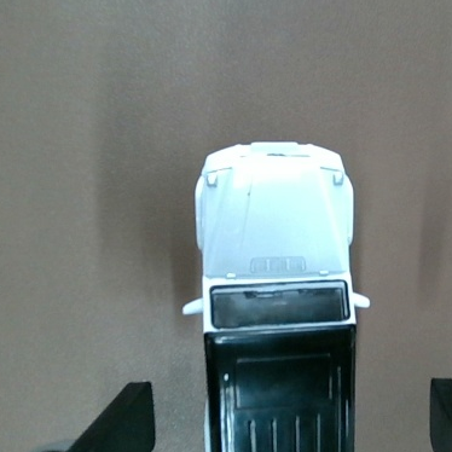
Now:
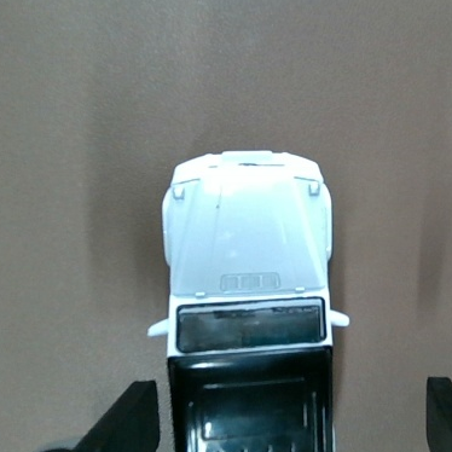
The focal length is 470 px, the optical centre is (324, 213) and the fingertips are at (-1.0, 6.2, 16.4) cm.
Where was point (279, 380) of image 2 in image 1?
[306, 356]
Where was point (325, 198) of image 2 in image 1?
[348, 188]
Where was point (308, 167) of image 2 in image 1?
[332, 158]
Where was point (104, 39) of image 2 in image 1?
[138, 34]
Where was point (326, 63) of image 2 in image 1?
[348, 60]
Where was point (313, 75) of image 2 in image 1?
[335, 71]
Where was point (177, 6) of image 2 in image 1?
[207, 4]
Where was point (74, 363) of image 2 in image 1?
[86, 354]
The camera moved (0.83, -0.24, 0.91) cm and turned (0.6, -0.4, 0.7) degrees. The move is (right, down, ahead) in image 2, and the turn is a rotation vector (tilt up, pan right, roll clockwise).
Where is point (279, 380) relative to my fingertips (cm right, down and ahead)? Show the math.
In image 1: (306, 356)
Lens distortion: small
With the camera's turn undone = (306, 356) rotated by (-0.6, 0.4, -0.7) degrees = (311, 362)
Parallax in x = 311 - 279 = 32 px
Pixels from centre = 311 - 324 = -13 px
Depth = (focal length · move right - pixels from centre · move ahead) / parallax = (470 · 0.83 - (-13) · 0.91) / 32 = (390.1 - (-11.83)) / 32 = 401.93 / 32 = 12.6 cm
Right of the camera = (x - centre x) · depth / focal length = (279 - 324) · 12.6 / 470 = -1.2 cm
Down from the camera = (y - centre y) · depth / focal length = (380 - 213) · 12.6 / 470 = 4.5 cm
From the fingertips = (right, down, depth) - fingertips = (-1.2, 4.5, 12.6) - (-1.0, 6.2, 16.4) = (-0.2, -1.7, -3.8) cm
Between the fingers? no
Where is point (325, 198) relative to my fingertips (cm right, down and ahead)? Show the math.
In image 1: (348, 188)
Lens distortion: small
With the camera's turn undone = (348, 188) rotated by (-0.6, 0.4, -0.7) degrees = (351, 193)
Parallax in x = 351 - 325 = 26 px
Pixels from centre = 351 - 324 = 27 px
Depth = (focal length · move right - pixels from centre · move ahead) / parallax = (470 · 0.83 - 27 · 0.91) / 26 = (390.1 - 24.57) / 26 = 365.53 / 26 = 14.1 cm
Right of the camera = (x - centre x) · depth / focal length = (325 - 324) · 14.1 / 470 = 0.0 cm
Down from the camera = (y - centre y) · depth / focal length = (198 - 213) · 14.1 / 470 = -0.5 cm
From the fingertips = (right, down, depth) - fingertips = (0.0, -0.5, 14.1) - (-1.0, 6.2, 16.4) = (1.0, -6.7, -2.3) cm
Between the fingers? no
